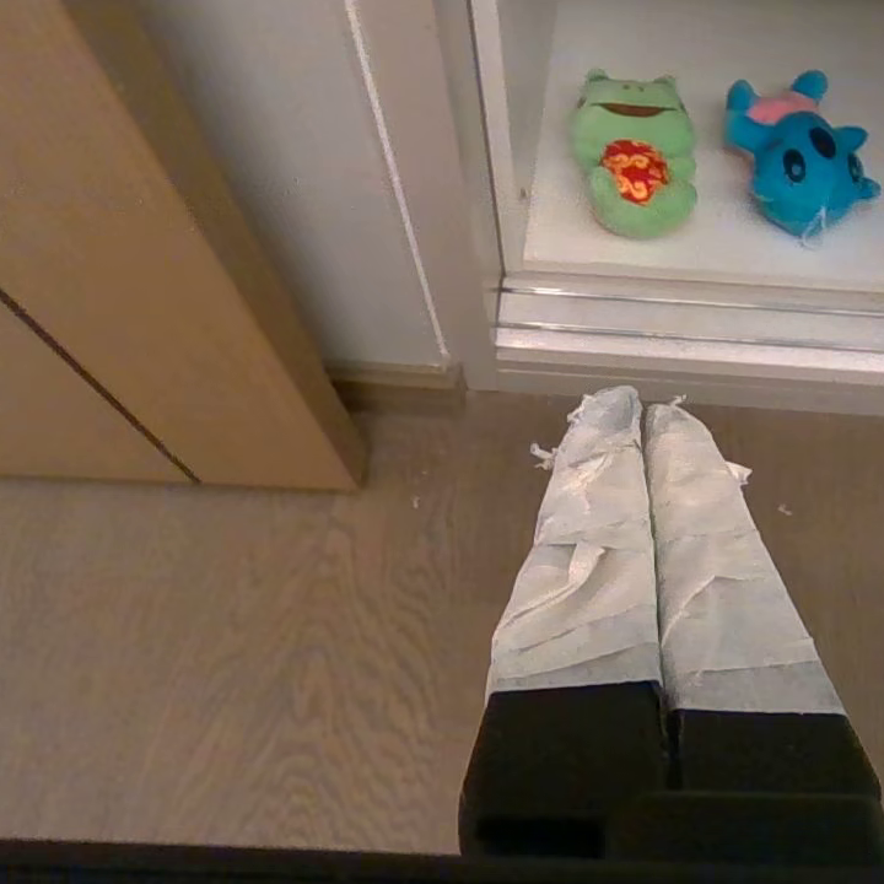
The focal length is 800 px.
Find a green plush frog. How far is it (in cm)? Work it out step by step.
Position in the image: (631, 130)
Opposite edges: (630, 81), (636, 237)
Apparent size = √((636 - 630)² + (237 - 81)²) = 156 px
Physical size ≈ 15.8 cm
Distance = focal length × physical size / apparent size = 800 × 15.8 / 156 = 81.0 cm
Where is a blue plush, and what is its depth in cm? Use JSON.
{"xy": [810, 182], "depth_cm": 73.4}
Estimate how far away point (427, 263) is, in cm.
62.9
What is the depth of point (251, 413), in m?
0.610
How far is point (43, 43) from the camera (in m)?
0.321
